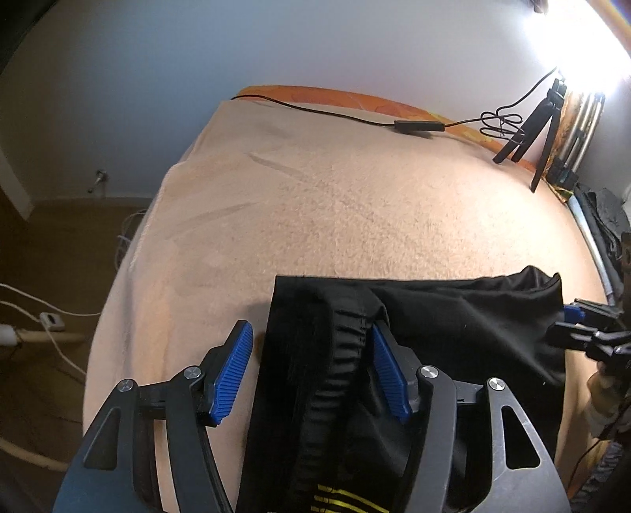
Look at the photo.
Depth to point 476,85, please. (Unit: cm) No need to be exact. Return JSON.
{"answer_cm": 27}
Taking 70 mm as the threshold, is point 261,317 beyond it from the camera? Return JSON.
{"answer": true}
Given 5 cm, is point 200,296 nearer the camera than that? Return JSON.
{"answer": false}
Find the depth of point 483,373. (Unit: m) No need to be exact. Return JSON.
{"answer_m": 0.11}
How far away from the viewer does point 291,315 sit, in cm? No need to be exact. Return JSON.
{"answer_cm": 12}
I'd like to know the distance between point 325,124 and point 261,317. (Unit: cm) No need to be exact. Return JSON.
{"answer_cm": 24}
